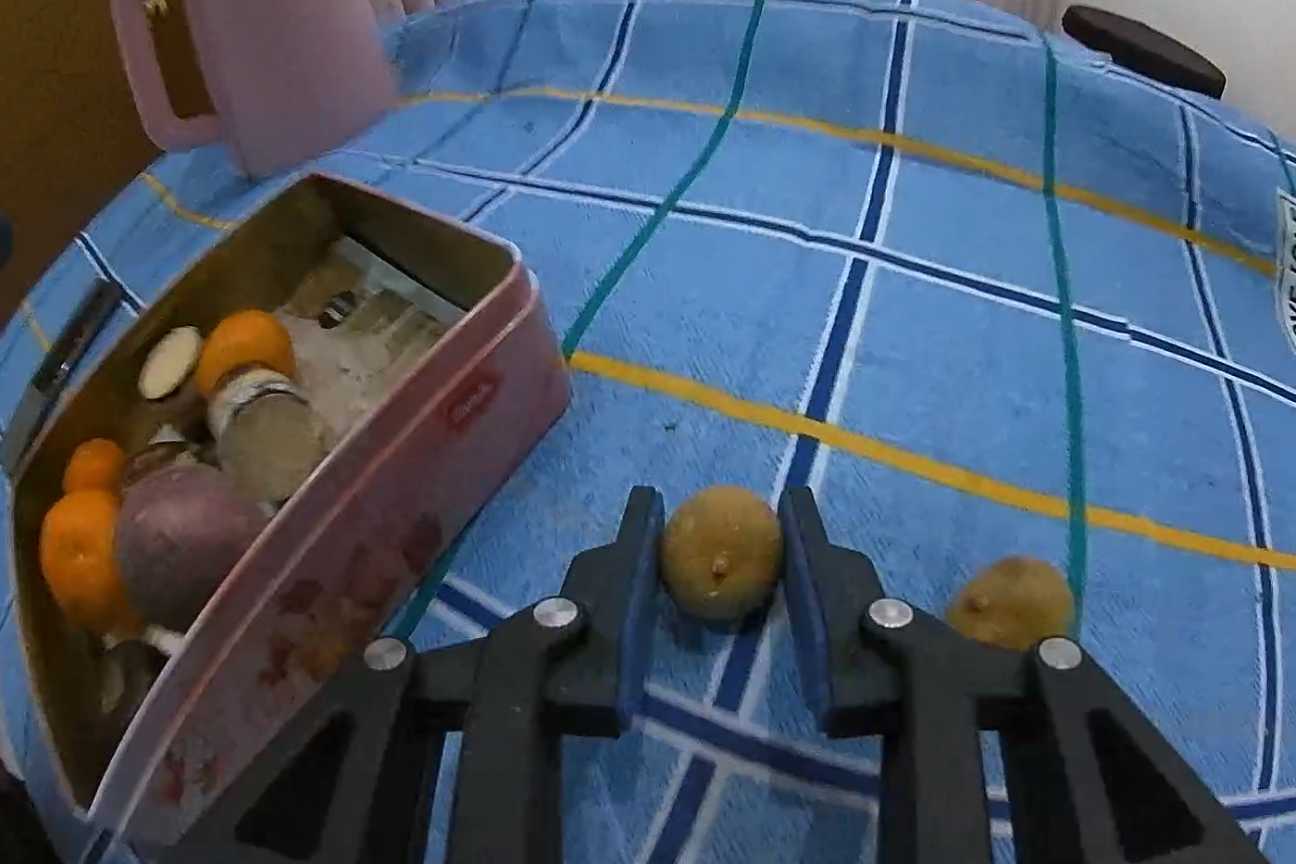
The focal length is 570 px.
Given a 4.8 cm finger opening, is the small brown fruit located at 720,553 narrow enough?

yep

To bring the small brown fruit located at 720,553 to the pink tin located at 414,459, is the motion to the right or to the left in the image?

left

